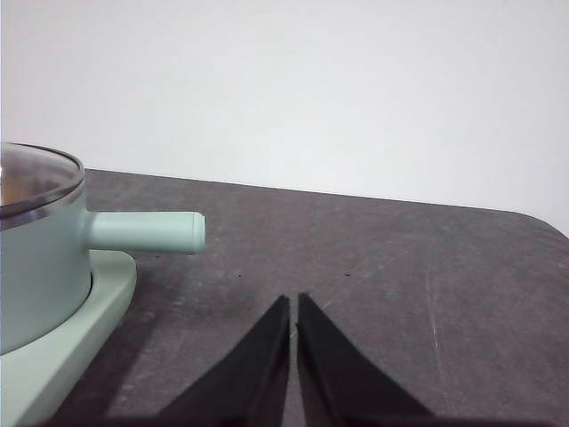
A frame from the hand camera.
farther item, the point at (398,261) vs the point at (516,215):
The point at (516,215)
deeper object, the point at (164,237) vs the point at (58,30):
The point at (58,30)
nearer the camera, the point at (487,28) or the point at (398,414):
The point at (398,414)
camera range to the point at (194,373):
316 millimeters
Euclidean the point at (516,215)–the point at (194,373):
659 millimeters
